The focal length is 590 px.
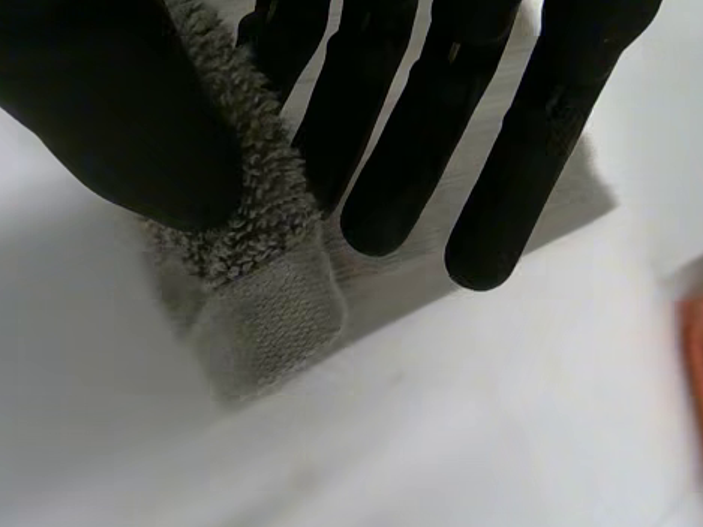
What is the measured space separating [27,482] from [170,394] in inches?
1.94

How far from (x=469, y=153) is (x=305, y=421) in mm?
158

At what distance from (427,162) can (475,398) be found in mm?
160

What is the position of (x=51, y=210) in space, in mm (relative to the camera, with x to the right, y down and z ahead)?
(-99, -18, 187)

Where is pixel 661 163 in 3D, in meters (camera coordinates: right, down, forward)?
(0.199, -0.064, 0.397)

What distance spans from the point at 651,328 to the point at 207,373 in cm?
26.2

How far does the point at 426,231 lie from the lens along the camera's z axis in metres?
0.271

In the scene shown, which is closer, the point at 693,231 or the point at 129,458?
the point at 129,458

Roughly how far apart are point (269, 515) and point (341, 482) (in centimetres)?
3.1

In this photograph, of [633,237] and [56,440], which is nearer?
[56,440]

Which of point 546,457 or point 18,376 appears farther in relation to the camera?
point 546,457

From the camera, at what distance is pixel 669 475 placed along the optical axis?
32.5 centimetres

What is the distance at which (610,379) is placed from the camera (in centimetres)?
31.7

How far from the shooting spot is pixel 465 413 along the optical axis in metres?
0.259

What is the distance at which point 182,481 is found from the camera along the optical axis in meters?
0.189

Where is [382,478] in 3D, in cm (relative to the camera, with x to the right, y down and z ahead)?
(1.2, 8.3, 22.9)

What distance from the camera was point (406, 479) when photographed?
235 mm

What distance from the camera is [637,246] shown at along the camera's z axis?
0.360 m

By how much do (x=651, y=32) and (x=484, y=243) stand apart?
0.392 m

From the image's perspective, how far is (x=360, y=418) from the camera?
230mm

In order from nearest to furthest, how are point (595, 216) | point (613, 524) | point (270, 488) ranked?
1. point (270, 488)
2. point (613, 524)
3. point (595, 216)

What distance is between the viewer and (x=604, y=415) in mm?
308

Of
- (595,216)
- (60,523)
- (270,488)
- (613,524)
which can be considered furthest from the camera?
(595,216)
